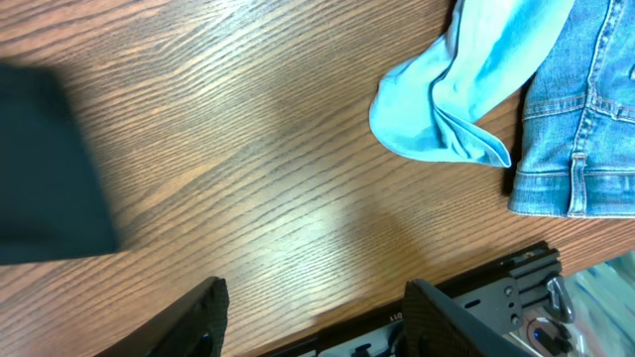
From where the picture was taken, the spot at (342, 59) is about 24 cm away.
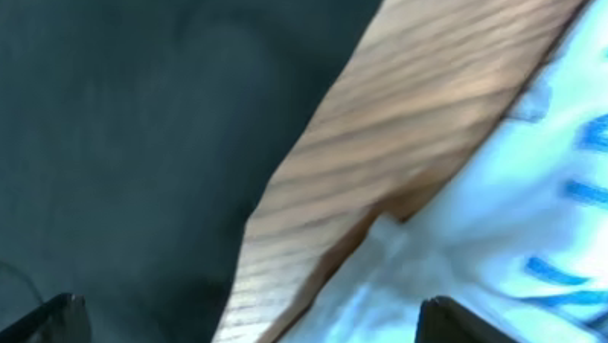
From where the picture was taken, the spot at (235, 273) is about 19 cm away.
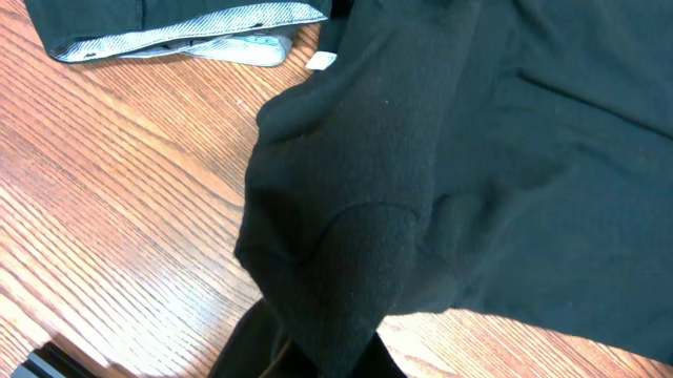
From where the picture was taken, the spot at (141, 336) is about 30 cm away.
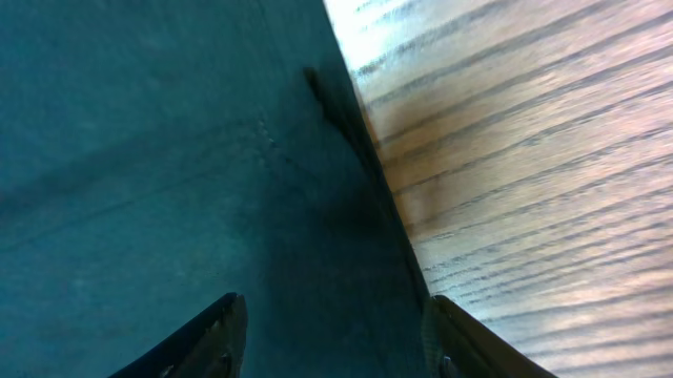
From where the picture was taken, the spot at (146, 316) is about 14 cm away.
